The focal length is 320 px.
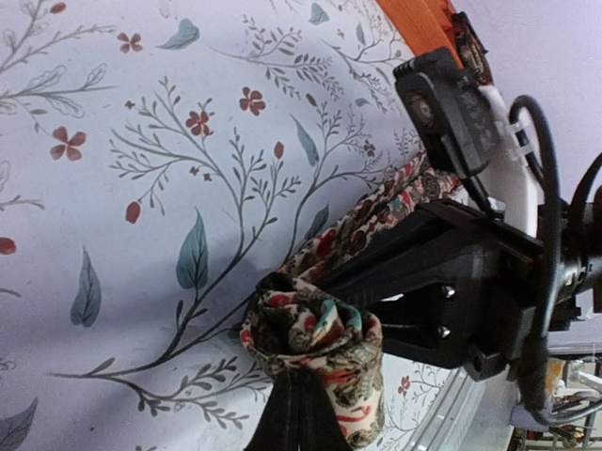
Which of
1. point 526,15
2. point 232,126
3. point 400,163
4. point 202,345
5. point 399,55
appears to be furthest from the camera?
point 526,15

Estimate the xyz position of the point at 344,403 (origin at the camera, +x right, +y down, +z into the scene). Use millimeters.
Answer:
(15, 58, 89)

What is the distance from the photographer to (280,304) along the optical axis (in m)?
0.10

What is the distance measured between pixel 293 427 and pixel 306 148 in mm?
146

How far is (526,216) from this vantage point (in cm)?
12.3

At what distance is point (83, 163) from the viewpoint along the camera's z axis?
96 mm

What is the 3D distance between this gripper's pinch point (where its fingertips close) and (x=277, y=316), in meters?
0.02

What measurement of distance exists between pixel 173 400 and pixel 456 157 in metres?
0.15

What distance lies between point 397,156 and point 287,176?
13.3 cm

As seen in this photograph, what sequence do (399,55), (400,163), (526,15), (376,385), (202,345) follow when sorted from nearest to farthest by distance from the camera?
1. (376,385)
2. (202,345)
3. (400,163)
4. (399,55)
5. (526,15)

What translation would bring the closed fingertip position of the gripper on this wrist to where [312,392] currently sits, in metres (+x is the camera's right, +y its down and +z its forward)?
(0.004, -0.006, -0.017)

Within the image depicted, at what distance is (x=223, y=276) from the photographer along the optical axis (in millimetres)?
131

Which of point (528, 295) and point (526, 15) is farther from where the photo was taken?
point (526, 15)

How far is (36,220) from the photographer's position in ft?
0.27

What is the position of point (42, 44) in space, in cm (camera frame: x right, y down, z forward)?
(-10.0, -6.9, 8.4)

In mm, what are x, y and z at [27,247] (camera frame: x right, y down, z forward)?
(-88, 9, 79)

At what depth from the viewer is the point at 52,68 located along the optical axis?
0.09 m

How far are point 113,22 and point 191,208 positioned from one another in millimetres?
93

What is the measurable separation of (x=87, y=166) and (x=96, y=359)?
0.224 ft

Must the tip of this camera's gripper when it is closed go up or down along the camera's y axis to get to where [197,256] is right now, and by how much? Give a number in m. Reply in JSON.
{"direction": "up", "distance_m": 0.038}

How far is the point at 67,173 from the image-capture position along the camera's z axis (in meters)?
0.09

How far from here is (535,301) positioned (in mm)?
95

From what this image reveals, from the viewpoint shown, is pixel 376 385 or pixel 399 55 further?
pixel 399 55

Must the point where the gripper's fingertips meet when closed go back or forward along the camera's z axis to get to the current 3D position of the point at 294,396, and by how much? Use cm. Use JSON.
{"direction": "back", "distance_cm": 1.7}

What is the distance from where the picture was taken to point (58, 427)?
0.238 ft

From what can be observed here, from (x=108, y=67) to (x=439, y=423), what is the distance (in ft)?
1.26
